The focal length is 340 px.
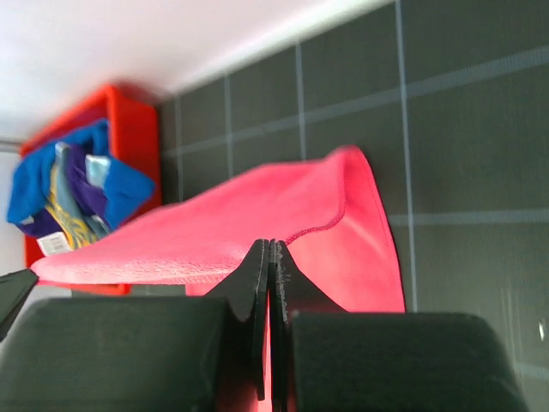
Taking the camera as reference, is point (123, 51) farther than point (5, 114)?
No

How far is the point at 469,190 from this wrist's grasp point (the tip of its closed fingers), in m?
0.18

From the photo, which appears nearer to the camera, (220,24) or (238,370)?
(238,370)

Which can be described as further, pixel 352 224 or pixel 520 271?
pixel 352 224

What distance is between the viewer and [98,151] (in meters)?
0.51

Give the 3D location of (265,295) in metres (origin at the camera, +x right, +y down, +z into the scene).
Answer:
(-0.003, 0.023, 0.084)

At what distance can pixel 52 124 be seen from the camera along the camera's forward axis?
0.59 m

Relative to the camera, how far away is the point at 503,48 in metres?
0.24

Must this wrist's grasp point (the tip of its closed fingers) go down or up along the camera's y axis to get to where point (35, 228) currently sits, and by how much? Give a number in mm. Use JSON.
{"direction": "down", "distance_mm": 31}

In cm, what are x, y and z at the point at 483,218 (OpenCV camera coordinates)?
(15.5, 1.0, 24.8)

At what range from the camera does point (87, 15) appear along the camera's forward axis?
1.042 feet

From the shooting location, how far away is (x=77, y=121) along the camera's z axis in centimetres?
55.1

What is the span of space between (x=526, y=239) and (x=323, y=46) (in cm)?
24.2

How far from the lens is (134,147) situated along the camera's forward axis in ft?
1.53

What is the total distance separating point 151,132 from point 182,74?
0.10 m

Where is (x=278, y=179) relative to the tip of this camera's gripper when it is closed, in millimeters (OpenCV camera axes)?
(5, -44, 196)

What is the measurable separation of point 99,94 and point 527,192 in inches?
20.16

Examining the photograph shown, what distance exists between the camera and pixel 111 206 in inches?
16.97

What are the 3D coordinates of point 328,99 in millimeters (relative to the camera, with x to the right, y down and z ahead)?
(51, -103, 329)

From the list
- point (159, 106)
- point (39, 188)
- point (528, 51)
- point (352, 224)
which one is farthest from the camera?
point (39, 188)

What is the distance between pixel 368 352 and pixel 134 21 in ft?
1.28

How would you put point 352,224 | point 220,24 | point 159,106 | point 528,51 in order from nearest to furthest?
point 528,51, point 352,224, point 220,24, point 159,106

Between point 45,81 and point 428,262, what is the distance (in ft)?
1.70

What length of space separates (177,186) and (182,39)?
0.655 ft

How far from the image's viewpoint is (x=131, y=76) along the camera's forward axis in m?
0.45

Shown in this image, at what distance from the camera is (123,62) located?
0.41m

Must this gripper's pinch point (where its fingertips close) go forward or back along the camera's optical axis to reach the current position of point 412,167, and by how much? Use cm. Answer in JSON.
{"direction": "forward", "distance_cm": 13.1}
